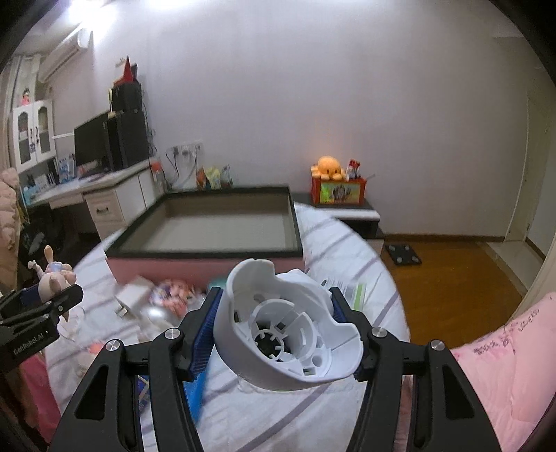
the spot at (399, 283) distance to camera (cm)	119.4
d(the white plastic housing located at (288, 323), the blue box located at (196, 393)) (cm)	12.6
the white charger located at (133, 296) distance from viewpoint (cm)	22.1
